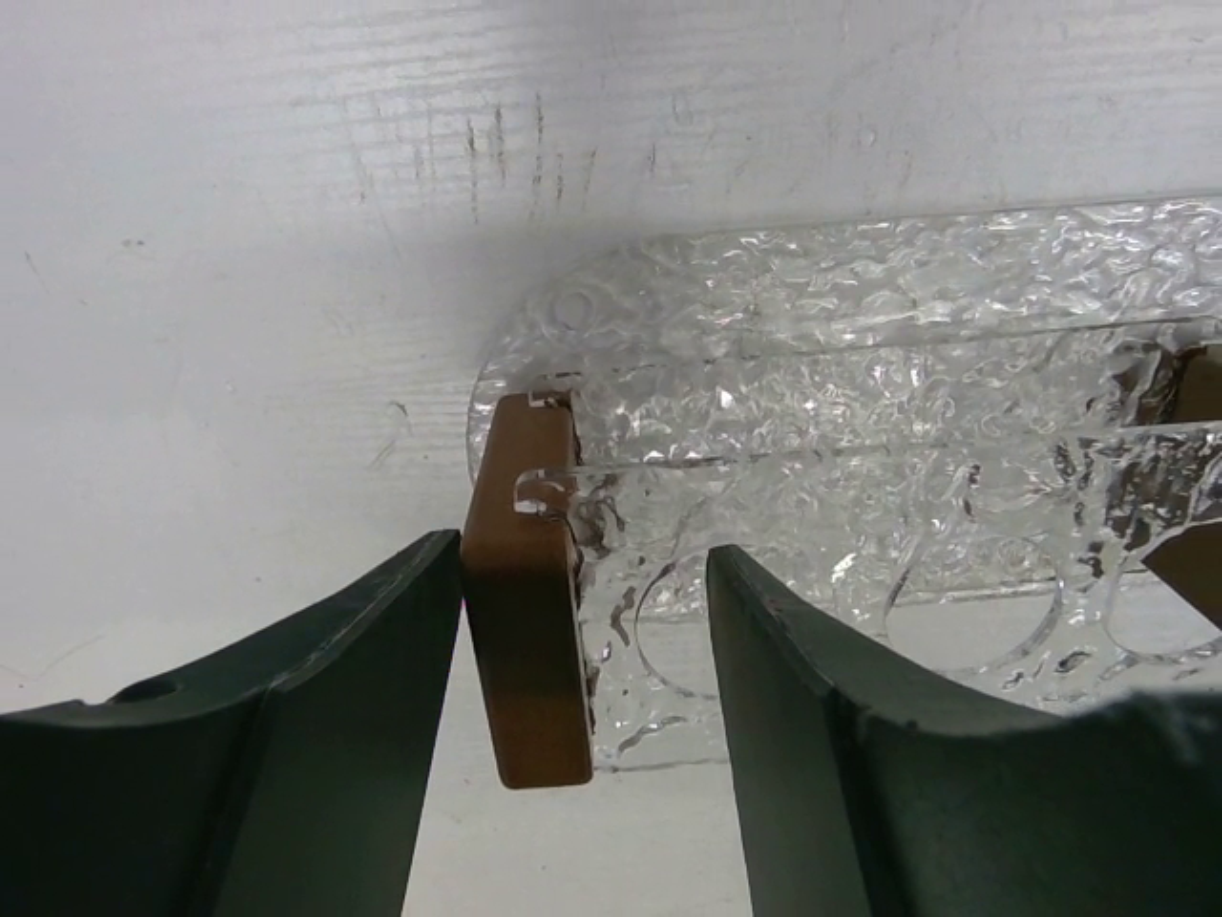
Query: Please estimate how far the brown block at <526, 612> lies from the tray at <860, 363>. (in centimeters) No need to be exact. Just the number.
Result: 12
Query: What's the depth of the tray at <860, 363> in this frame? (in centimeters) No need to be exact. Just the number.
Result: 20
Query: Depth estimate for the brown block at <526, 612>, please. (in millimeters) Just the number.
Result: 131
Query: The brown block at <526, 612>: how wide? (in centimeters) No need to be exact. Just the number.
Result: 2
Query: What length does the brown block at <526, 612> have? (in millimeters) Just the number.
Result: 93
